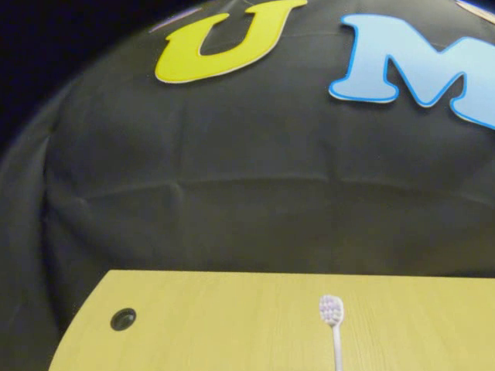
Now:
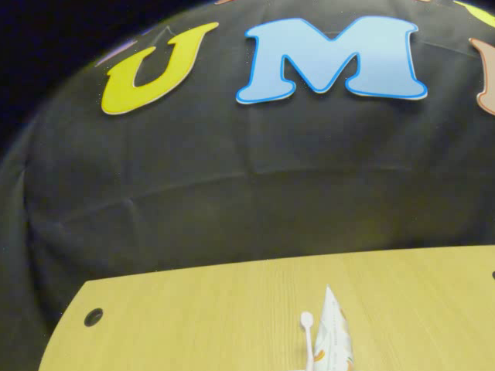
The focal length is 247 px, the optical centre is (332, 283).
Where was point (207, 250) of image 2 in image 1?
[266, 254]
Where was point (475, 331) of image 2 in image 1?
out of view
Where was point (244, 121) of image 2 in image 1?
[334, 118]
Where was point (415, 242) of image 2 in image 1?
[475, 271]
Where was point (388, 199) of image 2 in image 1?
[462, 227]
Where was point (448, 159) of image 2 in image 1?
out of view
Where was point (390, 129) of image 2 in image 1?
[476, 158]
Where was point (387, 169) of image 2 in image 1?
[467, 198]
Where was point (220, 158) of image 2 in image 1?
[299, 155]
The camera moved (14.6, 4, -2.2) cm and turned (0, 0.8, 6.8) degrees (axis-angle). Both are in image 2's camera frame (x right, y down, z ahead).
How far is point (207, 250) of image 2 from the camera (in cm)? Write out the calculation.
Match in image 1: (266, 254)
Lens distortion: too large to triangulate
Estimated depth ≈ 54.8 cm
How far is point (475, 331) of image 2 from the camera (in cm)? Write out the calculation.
Match in image 1: out of view, so can't triangulate
Estimated depth ≈ 35.4 cm
